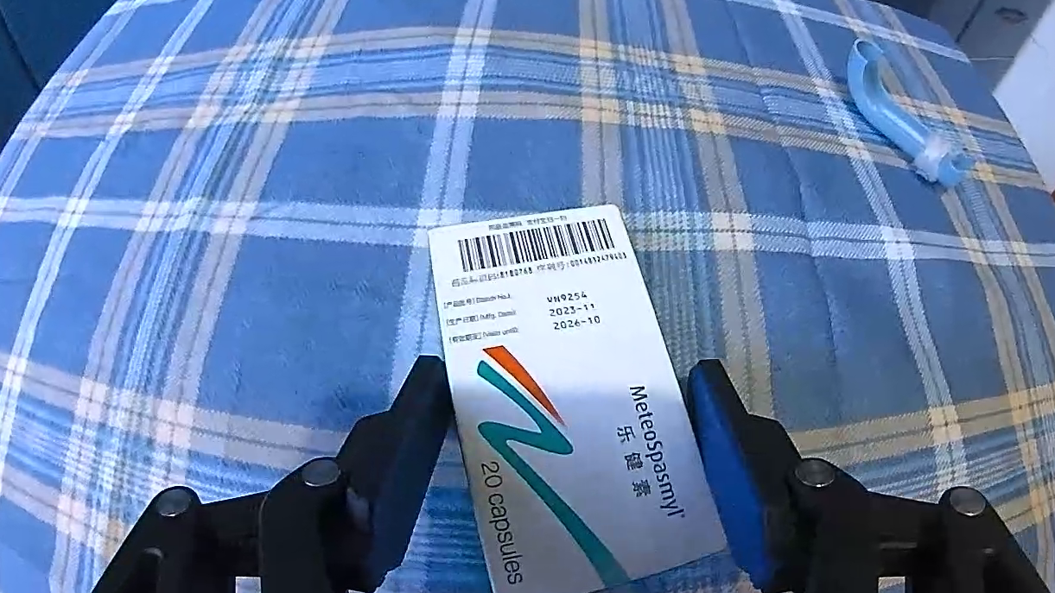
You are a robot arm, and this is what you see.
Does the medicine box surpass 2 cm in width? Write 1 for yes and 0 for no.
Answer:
1
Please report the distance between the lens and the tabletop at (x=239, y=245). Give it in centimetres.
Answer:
13.9
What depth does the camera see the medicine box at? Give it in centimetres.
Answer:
10.9
